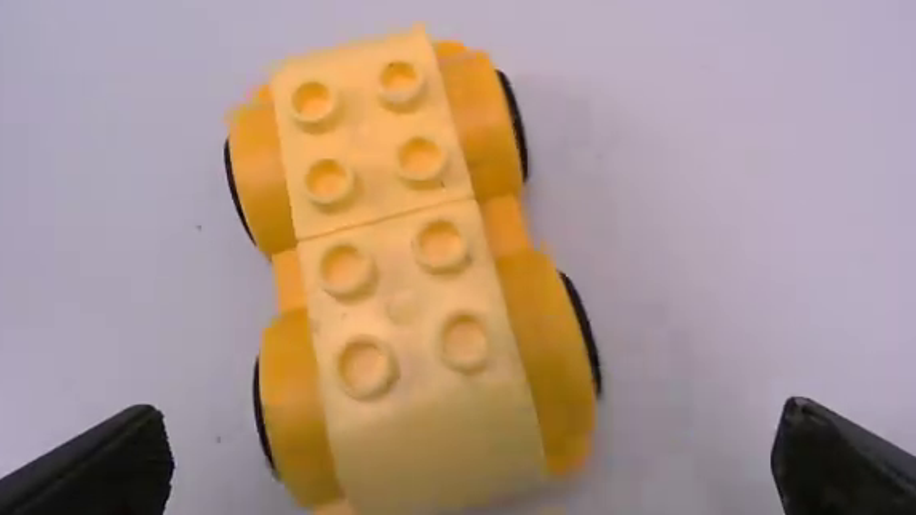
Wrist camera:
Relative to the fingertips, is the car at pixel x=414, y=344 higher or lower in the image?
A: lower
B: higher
B
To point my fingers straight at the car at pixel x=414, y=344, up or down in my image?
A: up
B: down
A
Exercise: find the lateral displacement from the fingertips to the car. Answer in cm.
0.9 cm to the left.
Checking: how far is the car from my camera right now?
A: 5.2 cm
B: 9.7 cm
B
